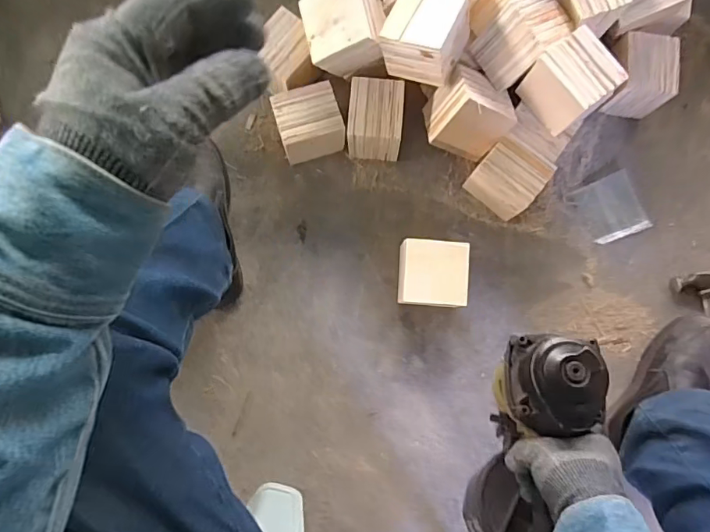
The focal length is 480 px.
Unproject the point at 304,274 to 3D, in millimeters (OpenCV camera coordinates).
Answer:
(-82, 15, 784)

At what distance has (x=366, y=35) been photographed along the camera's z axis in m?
0.661

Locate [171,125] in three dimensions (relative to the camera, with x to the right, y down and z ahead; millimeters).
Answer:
(-84, -64, 220)

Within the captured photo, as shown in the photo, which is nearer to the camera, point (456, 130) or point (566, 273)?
point (456, 130)

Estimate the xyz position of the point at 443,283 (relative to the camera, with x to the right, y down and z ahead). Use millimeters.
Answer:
(128, 25, 698)

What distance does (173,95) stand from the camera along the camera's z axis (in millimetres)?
223

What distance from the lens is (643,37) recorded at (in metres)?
0.730

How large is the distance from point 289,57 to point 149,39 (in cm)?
55.0

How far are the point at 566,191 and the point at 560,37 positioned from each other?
0.256 metres

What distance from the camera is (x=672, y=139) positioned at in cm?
81.3

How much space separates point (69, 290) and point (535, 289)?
702 mm

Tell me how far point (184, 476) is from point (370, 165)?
589 mm

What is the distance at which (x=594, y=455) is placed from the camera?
449 millimetres

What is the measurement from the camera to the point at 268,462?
74.0 cm

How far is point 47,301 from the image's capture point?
22.1 cm

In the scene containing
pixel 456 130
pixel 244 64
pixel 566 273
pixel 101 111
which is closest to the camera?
pixel 101 111

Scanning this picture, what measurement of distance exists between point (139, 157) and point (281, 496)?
625 millimetres

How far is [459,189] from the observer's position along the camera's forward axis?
2.643 feet

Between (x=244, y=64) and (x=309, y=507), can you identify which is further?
(x=309, y=507)

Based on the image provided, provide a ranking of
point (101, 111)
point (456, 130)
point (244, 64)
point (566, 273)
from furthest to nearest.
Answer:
point (566, 273) > point (456, 130) > point (244, 64) > point (101, 111)

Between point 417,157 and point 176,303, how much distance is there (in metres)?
0.477

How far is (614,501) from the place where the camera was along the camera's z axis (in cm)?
40.7

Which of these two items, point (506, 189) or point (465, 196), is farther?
point (465, 196)
